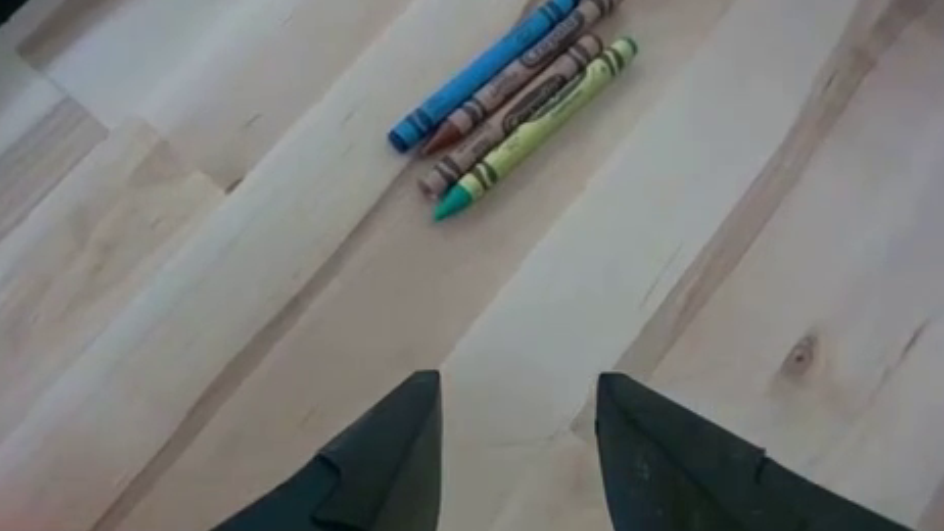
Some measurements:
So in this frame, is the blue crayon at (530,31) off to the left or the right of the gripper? right
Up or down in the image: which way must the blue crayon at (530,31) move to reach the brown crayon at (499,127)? down
